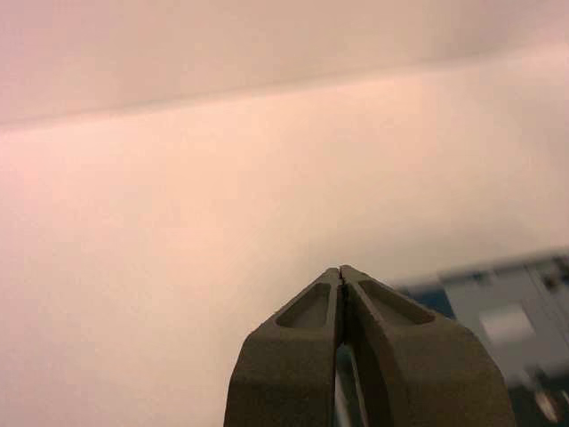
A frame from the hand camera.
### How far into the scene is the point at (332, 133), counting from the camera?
0.601 m

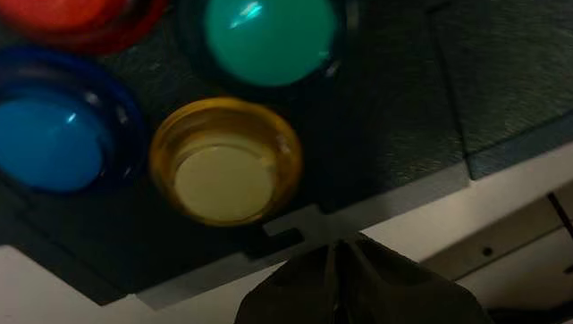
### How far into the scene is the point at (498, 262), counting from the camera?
0.372 m

